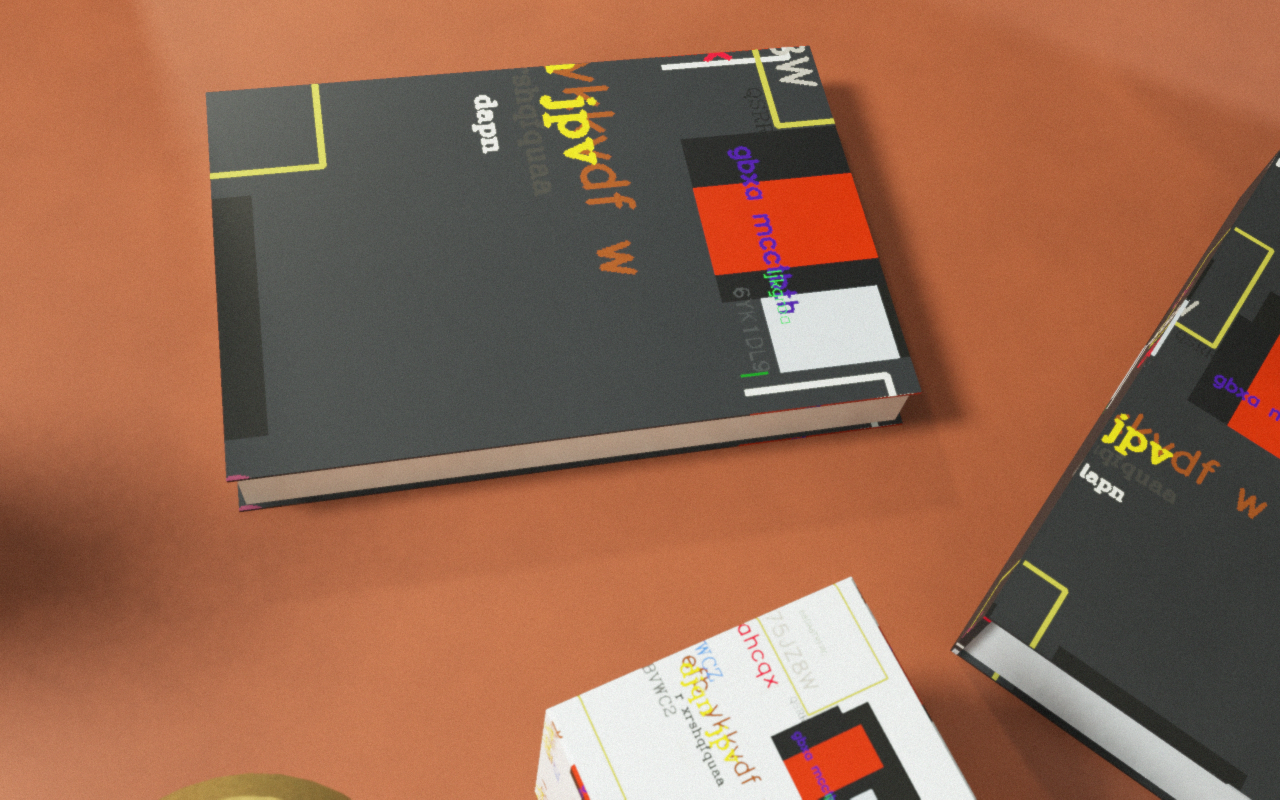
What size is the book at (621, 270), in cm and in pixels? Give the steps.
Actual size: about 18.2 cm
Edges: (217, 302), (875, 250)
Size in pixels = sqrt((875 - 217)^2 + (302 - 250)^2) = 660 px
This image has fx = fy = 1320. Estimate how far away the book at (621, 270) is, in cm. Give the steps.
Distance from the camera = focal length * actual size / size in pixels = 1320 * 18.2 / 660 = 36.4 cm
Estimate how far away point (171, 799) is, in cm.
18.4
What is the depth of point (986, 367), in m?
0.39
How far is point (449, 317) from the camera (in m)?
0.35
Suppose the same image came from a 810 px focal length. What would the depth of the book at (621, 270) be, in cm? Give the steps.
Distance from the camera = focal length * actual size / size in pixels = 810 * 18.2 / 660 = 22.3 cm
